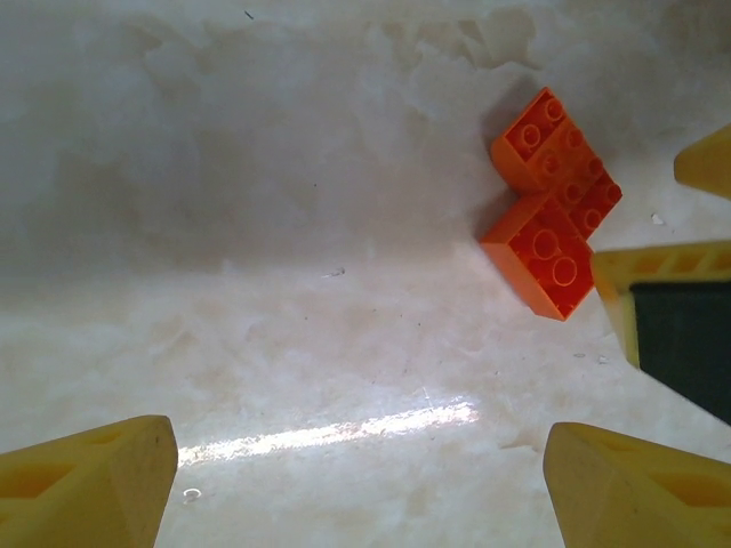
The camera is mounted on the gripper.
Of the point at (x=457, y=147) and the point at (x=604, y=514), which sits deeper in the scene?
point at (x=457, y=147)
Is the point at (x=219, y=348) less than 11 cm away from where the picture was taken?
nope
Find the distance between the point at (x=490, y=33) and the point at (x=173, y=500). Report lengths in centimeters. Digits only.
23.7
Distance of the point at (x=490, y=33) from the lens? Report lengths in centimeters. Digits only.
19.8
The point at (x=173, y=500) or the point at (x=696, y=473), farther from camera?
point at (x=173, y=500)
Give me the range from the camera to the point at (x=216, y=113). Report lengths in centimeters. Digits only.
16.6
